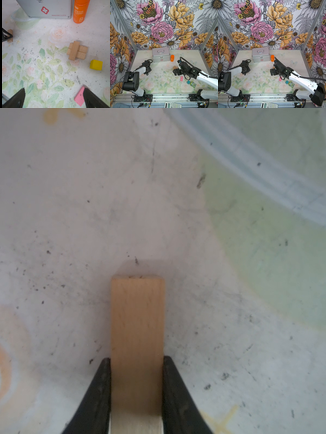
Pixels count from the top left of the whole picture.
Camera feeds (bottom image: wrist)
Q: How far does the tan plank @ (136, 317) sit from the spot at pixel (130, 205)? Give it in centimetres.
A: 5.2
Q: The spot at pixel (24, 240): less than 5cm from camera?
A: No
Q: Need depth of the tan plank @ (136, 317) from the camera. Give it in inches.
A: 3.3
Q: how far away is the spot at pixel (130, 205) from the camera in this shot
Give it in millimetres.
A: 93
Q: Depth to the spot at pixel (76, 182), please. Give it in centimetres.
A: 8.5
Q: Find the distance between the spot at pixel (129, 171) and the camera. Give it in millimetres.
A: 91
